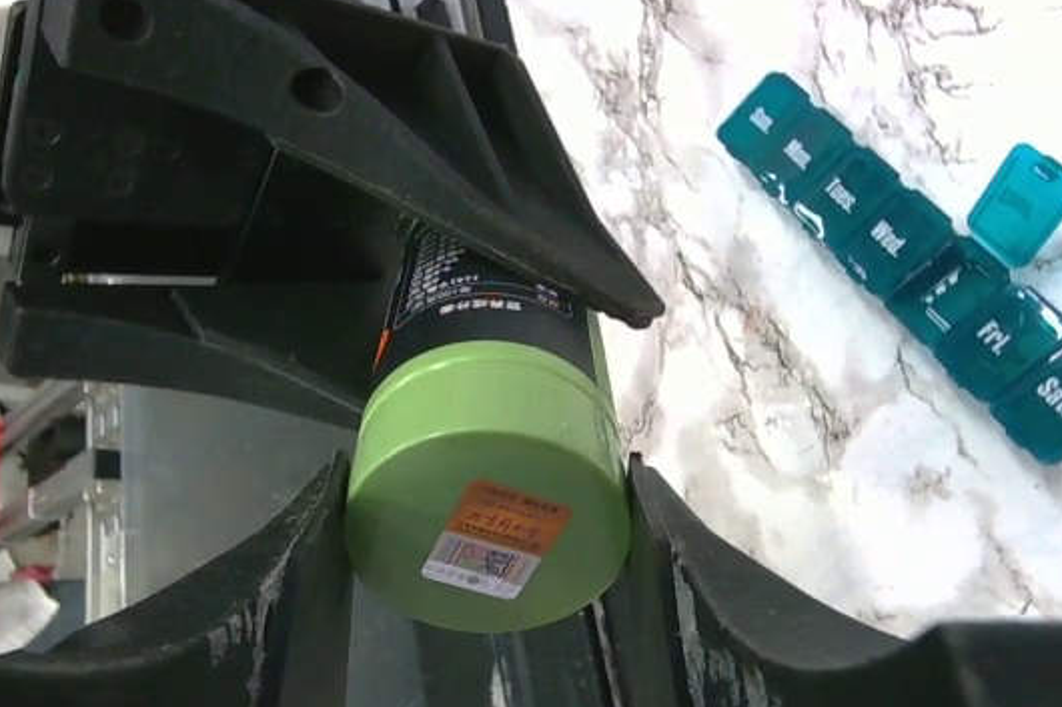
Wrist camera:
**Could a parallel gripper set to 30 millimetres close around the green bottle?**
no

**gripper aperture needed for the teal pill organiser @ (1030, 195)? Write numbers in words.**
twenty-six millimetres

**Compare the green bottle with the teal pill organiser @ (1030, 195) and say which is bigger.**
the green bottle

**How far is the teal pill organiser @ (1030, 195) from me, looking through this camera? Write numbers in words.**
two hundred sixty-six millimetres

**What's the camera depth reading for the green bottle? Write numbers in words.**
one hundred twenty-five millimetres

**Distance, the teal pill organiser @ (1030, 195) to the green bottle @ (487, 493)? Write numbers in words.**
two hundred forty-one millimetres

